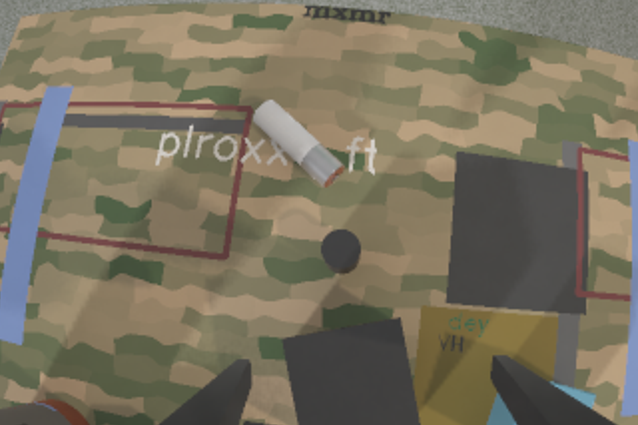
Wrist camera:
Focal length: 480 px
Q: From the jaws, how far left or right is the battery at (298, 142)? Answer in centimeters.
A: 3.0 left
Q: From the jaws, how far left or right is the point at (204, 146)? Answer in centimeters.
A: 8.0 left
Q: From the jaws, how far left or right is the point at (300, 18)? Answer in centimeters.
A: 3.3 left
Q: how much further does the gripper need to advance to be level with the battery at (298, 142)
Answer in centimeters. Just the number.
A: 8.0
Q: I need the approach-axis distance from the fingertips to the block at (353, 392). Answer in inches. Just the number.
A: 0.6
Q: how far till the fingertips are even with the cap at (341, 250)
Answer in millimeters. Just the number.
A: 53
